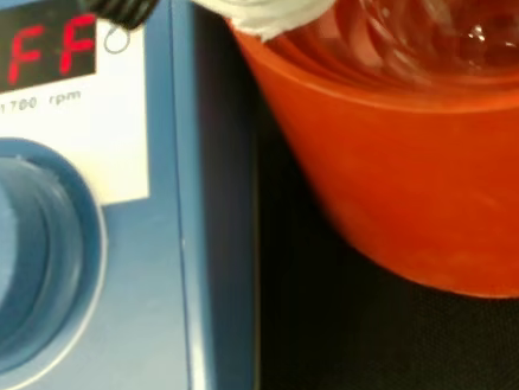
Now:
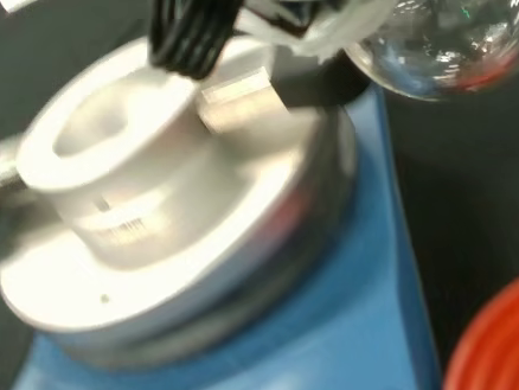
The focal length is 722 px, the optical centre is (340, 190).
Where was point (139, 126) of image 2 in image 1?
out of view
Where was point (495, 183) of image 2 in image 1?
out of view
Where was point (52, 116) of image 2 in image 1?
out of view
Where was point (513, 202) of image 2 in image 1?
out of view
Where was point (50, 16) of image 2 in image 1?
out of view
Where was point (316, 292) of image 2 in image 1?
out of view
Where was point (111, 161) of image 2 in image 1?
out of view
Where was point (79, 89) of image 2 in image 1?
out of view
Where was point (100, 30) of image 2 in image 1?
out of view
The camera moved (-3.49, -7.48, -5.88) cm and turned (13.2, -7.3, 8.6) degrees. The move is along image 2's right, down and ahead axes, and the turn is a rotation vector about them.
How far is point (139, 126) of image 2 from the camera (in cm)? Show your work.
In image 1: out of view, so can't triangulate
Estimated depth ≈ 23.6 cm
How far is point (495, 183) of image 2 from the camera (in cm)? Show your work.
In image 1: out of view, so can't triangulate
Estimated depth ≈ 31.6 cm
